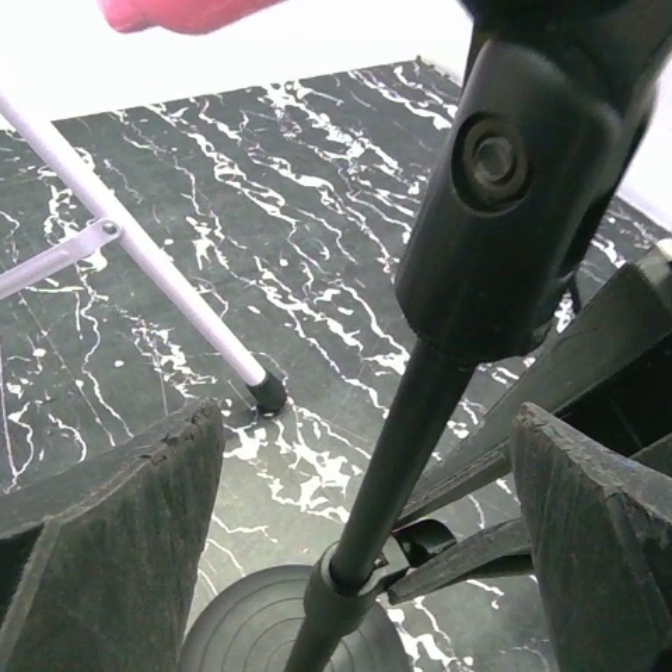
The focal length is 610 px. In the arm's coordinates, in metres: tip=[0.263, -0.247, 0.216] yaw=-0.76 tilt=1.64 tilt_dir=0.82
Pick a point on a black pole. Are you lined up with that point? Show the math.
Black pole: pixel (437, 377)
Spot straight below the gripper: (277, 662)
Offset right in the image: about 0.004 m
Offset up in the image: about -0.022 m, after correcting for the viewing angle (in raw pixels, the point is above the landing spot)
Image right, in the arm's axes = (cos(yaw), sin(yaw)) = (cos(-0.76), sin(-0.76)) = (0.725, -0.689)
Image up, in the arm's axes = (-sin(yaw), cos(yaw)) = (0.689, 0.725)
Move = offset right * image right + offset up * image up = 0.004 * (0.725, -0.689) + (-0.022) * (0.689, 0.725) = (-0.012, -0.019) m
New position = tip + move = (0.263, -0.247) + (-0.012, -0.019) = (0.251, -0.266) m
Distance to move = sqrt((-0.012)^2 + (-0.019)^2) = 0.022 m
Lined up (within 0.02 m)? 0.022 >= 0.02, so no
